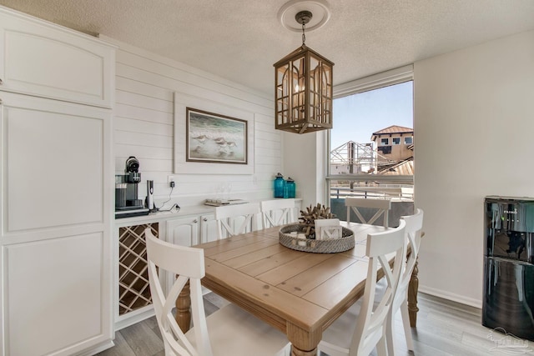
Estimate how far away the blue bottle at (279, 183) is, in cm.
381.2
